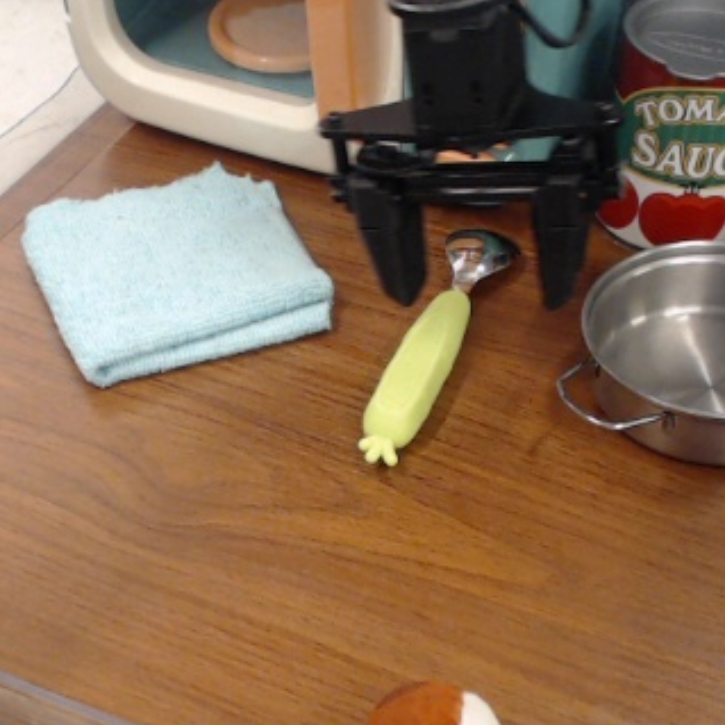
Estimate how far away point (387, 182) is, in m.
0.47
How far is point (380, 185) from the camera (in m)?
0.47
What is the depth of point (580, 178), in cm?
44.5
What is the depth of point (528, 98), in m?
0.46
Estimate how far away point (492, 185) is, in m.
0.46
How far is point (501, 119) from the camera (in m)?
0.45
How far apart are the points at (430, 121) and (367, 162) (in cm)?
3.2
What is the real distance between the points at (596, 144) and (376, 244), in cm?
8.4
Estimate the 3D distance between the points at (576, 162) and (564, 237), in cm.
2.5
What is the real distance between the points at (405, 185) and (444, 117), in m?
0.03
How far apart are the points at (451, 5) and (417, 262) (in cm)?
10.8
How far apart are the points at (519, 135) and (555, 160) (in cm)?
1.6
